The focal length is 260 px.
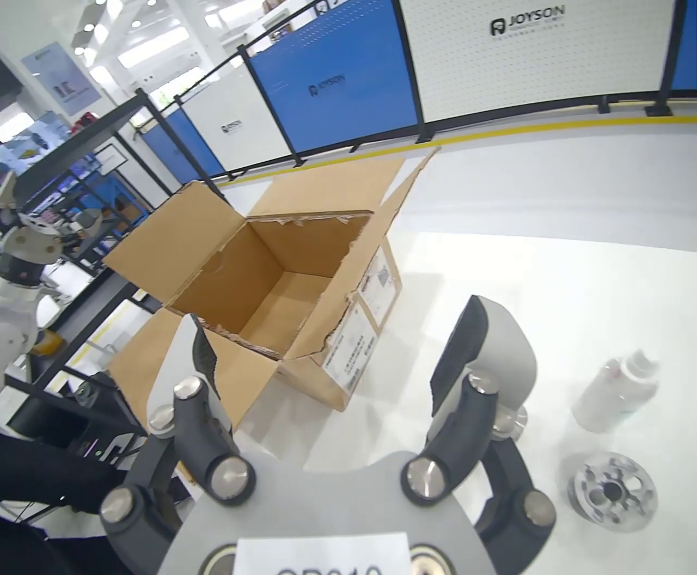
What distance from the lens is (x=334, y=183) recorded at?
437mm

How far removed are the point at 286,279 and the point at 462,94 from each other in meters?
2.201

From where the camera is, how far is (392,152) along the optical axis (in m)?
2.293

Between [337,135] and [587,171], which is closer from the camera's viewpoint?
[587,171]

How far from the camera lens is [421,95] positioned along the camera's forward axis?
200.3 centimetres

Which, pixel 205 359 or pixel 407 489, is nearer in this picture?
pixel 407 489

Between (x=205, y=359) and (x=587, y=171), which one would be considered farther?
(x=587, y=171)

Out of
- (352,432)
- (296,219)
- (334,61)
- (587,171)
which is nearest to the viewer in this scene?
(352,432)

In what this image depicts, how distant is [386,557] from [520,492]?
1.75 inches

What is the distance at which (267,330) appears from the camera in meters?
0.517

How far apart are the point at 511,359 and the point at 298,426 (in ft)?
1.200

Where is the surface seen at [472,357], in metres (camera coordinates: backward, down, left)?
(-0.082, 0.022, -0.042)

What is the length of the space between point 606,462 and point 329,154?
3068mm

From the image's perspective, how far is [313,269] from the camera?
1.833ft

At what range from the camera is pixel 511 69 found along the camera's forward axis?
162.1 centimetres

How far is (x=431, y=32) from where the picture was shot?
1.654m

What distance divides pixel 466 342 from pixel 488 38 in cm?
238.4

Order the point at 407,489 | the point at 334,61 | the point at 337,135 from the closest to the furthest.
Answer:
the point at 407,489, the point at 334,61, the point at 337,135

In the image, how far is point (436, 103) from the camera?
2009mm

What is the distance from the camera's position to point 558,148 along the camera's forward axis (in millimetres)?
1481

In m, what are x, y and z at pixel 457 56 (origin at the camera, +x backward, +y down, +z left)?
(-1.700, -1.618, -0.826)

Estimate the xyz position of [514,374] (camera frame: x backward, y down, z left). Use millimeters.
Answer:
(-78, 27, -53)

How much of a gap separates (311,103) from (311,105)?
15 millimetres
